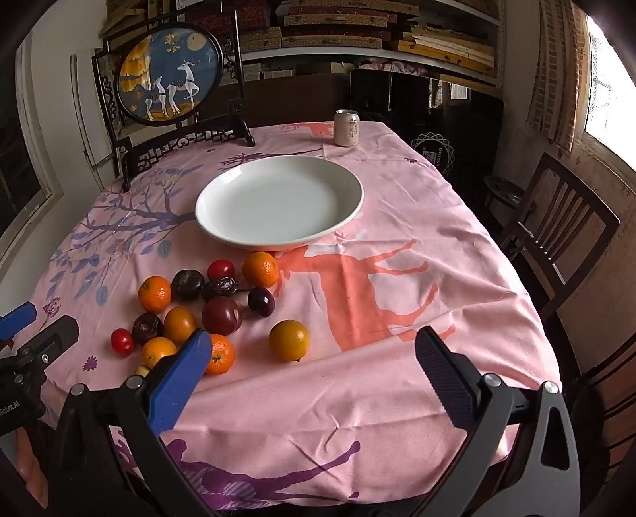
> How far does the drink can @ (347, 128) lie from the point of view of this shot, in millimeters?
532 mm
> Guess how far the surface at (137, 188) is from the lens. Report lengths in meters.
0.487 m
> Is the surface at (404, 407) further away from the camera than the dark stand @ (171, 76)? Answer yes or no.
No
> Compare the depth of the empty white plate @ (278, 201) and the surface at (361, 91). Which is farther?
The surface at (361, 91)
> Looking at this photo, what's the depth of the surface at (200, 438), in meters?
0.144 m
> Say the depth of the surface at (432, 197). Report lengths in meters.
0.379 m
